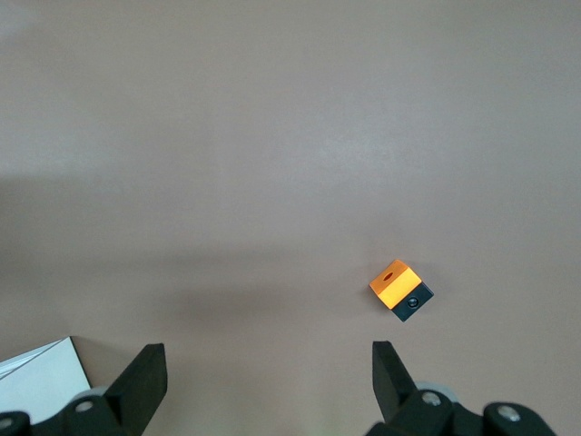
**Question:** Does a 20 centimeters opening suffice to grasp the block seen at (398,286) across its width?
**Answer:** yep

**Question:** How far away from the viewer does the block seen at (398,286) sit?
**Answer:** 58.4 centimeters

